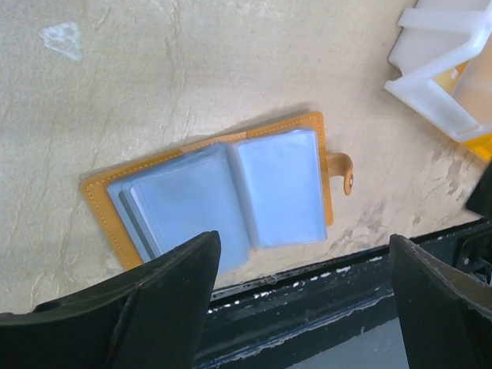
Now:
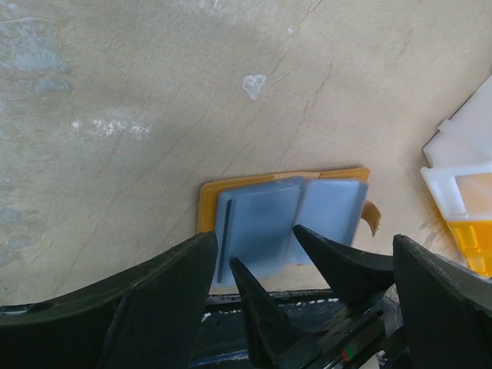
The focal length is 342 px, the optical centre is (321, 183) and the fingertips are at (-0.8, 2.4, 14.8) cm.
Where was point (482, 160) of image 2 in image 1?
[458, 43]
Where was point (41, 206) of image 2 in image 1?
out of view
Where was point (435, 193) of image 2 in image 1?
[421, 111]
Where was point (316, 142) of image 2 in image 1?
[212, 93]
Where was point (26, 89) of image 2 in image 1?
out of view
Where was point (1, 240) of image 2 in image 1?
out of view
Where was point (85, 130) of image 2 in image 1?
out of view
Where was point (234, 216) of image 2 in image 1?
[140, 208]
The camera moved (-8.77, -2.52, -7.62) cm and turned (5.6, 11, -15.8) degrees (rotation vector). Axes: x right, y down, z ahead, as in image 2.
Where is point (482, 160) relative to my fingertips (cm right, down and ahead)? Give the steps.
Same point in image 1: (458, 43)
Lens distortion: small
Corrected for the turn = (458, 43) rotated by (-5.6, -11, 15.8) degrees = (409, 117)
Disparity in x = 409 − 482 = -73 px
Pixels from centre = 409 − 321 = 88 px
Depth = (focal length × move right − pixels from centre × move ahead) / disparity = (342 × (-8.77) − 88 × (-7.62)) / (-73) = (-2999.34 − (-670.56)) / (-73) = -2328.78 / (-73) = 31.9 cm
Right of the camera = (x − centre x) × depth / focal length = (482 − 321) × 31.9 / 342 = 15.0 cm
Down from the camera = (y − centre y) × depth / focal length = (160 − 183) × 31.9 / 342 = -2.1 cm
Offset = (right, down, depth) − fingertips = (15.0, -2.1, 31.9) − (-0.8, 2.4, 14.8) = (15.8, -4.5, 17.1) cm
Between the fingers? no
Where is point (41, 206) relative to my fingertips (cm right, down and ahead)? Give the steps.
Same point in image 1: out of view, so can't triangulate
Depth by eye ≈ 18.5 cm
Right of the camera ≈ -15.4 cm
Down from the camera ≈ 1.2 cm
Offset = (right, down, depth) − fingertips = (-15.4, 1.2, 18.5) − (-0.8, 2.4, 14.8) = (-14.6, -1.2, 3.7) cm
Between the fingers? no
